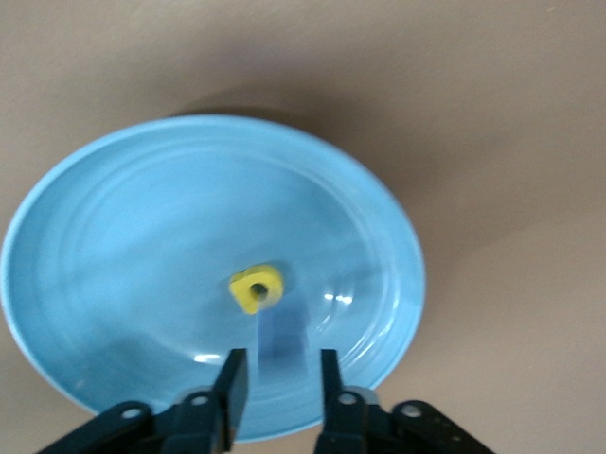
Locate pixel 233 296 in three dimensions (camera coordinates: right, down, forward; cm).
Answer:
(-3.9, 3.5, 19.8)

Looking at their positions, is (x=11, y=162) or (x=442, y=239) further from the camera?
(x=442, y=239)

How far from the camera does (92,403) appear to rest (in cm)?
19.7

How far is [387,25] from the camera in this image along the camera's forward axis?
15.0cm

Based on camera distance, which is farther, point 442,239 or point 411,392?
point 411,392

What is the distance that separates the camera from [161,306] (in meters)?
0.195

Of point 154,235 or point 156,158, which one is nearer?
point 156,158

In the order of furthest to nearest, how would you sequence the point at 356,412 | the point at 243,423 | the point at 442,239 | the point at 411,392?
1. the point at 411,392
2. the point at 243,423
3. the point at 442,239
4. the point at 356,412

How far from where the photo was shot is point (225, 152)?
158mm

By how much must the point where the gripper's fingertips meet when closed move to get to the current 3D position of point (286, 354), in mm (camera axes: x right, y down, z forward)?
(-1, 11, 52)

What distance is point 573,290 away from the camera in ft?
0.761

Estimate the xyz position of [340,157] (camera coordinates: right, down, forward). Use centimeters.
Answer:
(1.4, -2.9, 14.6)

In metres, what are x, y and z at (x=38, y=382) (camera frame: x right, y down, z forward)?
(-0.160, 0.091, 0.217)

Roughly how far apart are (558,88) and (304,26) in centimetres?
12.2

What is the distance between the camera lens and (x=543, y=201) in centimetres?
19.8

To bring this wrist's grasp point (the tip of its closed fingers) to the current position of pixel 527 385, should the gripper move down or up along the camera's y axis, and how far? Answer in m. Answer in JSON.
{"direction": "down", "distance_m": 0.053}

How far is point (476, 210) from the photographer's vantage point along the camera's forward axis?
0.196m

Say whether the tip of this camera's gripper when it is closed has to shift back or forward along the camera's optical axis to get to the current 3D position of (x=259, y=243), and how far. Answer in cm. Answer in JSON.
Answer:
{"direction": "forward", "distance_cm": 2.0}

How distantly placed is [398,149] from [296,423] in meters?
0.173

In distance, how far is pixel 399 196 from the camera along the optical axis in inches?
7.36

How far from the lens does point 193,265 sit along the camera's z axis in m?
0.186

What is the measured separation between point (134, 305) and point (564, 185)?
23.8 centimetres

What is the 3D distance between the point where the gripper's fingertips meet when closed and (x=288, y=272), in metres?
0.050

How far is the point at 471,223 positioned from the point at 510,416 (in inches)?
7.39

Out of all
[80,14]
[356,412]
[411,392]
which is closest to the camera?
[356,412]

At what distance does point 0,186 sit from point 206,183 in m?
0.092

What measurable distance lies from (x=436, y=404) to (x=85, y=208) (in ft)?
0.857
